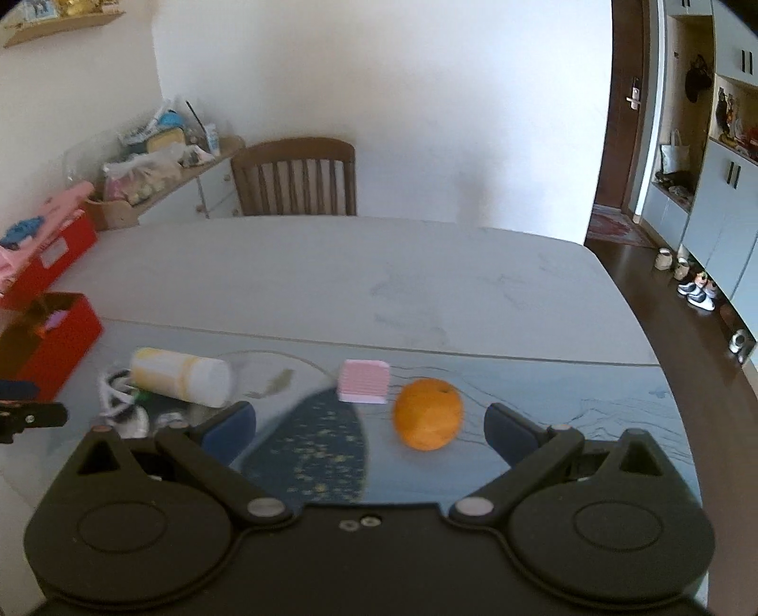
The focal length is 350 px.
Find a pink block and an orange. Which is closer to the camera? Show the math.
Pink block: pixel (364, 380), depth ≈ 31.2 cm
Orange: pixel (428, 413), depth ≈ 23.6 cm
Comparison: 23.6 < 31.2
Answer: orange
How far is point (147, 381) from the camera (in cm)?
28.7
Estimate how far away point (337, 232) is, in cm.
54.1
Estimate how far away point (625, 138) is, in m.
1.930
